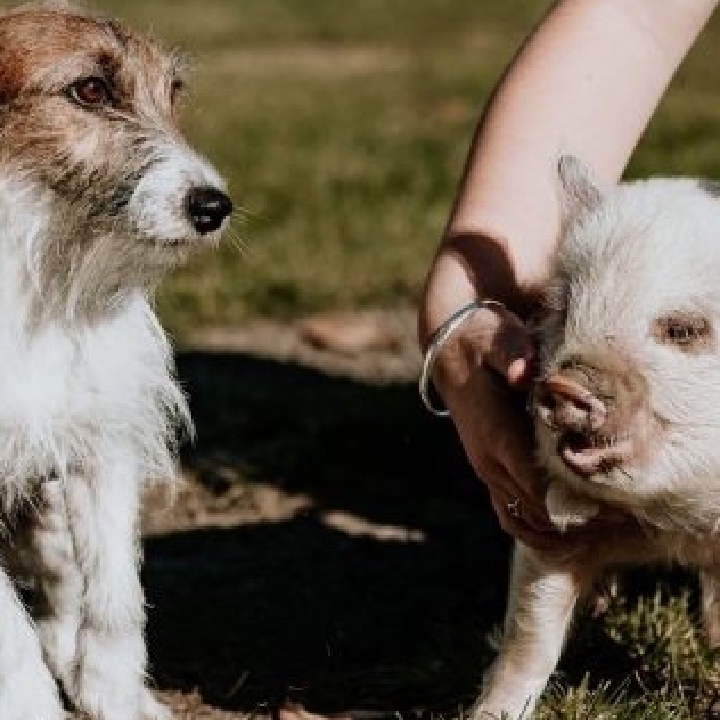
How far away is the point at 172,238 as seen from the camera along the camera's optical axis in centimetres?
391

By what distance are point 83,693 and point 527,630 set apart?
93 cm

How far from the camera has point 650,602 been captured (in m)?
4.59

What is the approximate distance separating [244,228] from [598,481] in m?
4.86

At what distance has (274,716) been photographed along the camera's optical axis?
4.32 meters

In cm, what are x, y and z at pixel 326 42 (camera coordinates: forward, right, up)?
(1273, -19, 187)

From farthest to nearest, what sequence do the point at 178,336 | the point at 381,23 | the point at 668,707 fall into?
the point at 381,23 → the point at 178,336 → the point at 668,707

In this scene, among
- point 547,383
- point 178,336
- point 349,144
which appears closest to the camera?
point 547,383

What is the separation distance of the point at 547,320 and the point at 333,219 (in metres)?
4.63

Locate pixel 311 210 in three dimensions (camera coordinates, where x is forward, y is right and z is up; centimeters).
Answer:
(834, -19, 58)

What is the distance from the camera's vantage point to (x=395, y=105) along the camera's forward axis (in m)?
10.5

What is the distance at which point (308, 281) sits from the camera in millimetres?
7488

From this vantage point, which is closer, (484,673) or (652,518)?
(652,518)

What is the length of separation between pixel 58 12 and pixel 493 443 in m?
1.25

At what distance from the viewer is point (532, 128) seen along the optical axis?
4099mm

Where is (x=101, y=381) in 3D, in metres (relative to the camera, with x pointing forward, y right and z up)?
(4.09, -0.49, -0.04)

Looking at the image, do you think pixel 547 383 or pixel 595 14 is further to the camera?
pixel 595 14

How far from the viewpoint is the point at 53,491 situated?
4350mm

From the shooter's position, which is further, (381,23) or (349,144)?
(381,23)

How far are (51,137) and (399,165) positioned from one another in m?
4.98

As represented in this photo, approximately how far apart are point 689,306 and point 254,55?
9.02 m

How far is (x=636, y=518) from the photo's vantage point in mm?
3644

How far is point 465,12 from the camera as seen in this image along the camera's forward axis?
13.4 m
